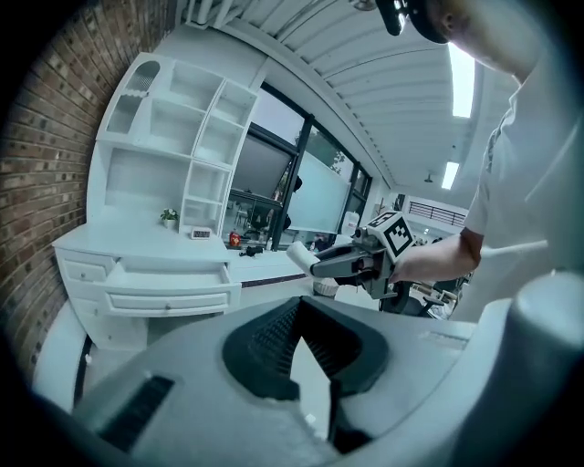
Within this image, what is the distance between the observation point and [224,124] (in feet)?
2.631

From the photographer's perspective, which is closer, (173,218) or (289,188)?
(173,218)

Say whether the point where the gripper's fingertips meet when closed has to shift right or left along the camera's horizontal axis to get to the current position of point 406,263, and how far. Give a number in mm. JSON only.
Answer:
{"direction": "right", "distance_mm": 216}

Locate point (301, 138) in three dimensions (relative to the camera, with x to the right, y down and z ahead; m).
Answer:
(0.100, -1.443, 1.872)

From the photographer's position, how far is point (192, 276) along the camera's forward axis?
63.6 centimetres

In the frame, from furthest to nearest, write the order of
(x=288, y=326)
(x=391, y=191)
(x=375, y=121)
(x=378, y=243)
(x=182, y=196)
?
(x=391, y=191) > (x=375, y=121) > (x=182, y=196) > (x=378, y=243) > (x=288, y=326)

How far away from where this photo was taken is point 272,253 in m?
2.085

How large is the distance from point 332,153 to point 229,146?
2.083 meters

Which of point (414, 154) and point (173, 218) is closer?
point (173, 218)

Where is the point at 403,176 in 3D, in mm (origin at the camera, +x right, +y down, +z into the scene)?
(3287, -1681, 3361)

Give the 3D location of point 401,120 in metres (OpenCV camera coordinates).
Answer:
(1.724, -1.813, 1.530)

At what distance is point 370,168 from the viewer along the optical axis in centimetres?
318.7

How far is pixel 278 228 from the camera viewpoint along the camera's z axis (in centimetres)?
206.6

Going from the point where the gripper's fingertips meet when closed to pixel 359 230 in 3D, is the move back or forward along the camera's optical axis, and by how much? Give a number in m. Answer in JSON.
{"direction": "forward", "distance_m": 0.160}

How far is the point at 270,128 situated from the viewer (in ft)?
5.168

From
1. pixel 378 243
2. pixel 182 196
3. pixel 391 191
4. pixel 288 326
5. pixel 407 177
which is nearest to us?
pixel 288 326

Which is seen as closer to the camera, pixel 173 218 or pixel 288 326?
pixel 288 326

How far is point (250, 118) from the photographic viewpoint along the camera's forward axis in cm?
83.9

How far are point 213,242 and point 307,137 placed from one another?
197.7 centimetres

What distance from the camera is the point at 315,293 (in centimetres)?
187.3

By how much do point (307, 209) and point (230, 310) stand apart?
210.3cm

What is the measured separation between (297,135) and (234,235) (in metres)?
1.752

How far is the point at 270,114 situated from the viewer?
4.925ft

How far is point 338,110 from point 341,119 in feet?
0.601

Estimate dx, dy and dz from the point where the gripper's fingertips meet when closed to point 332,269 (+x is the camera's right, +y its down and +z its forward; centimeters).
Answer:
(5.6, 1.1, 11.5)

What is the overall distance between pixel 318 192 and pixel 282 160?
0.935 m

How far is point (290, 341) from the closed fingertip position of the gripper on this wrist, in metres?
0.039
